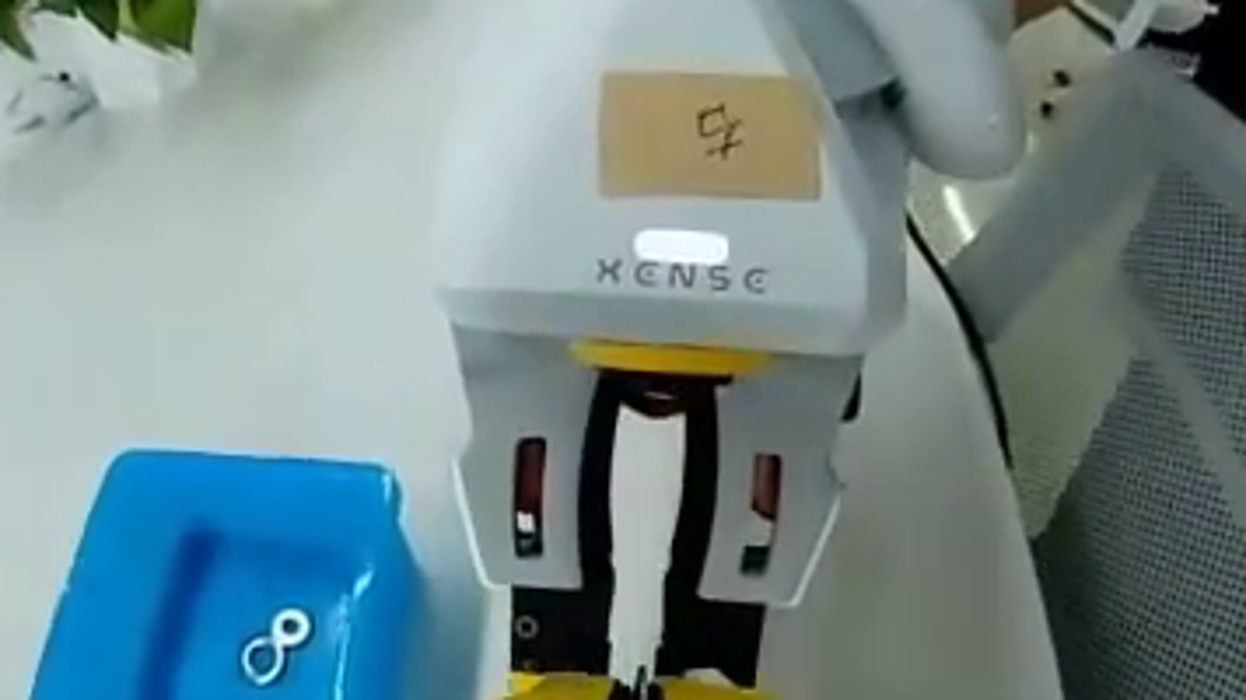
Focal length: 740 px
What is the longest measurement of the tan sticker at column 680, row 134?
25 mm
